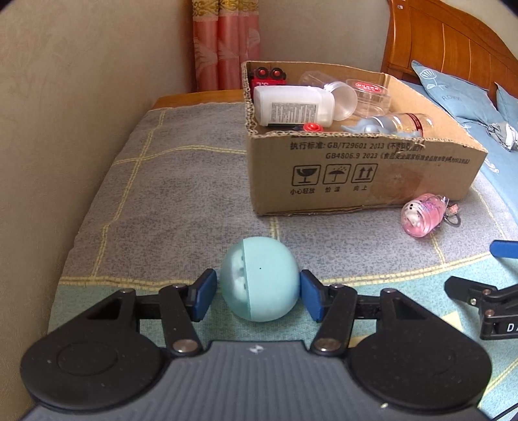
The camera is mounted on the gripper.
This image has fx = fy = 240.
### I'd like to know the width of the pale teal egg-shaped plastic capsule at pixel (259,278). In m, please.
About 0.048m.

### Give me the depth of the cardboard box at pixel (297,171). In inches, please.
About 6.6in.

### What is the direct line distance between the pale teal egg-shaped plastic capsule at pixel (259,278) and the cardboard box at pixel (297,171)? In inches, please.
About 3.1in.

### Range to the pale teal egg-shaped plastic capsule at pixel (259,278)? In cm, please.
About 13.4cm.

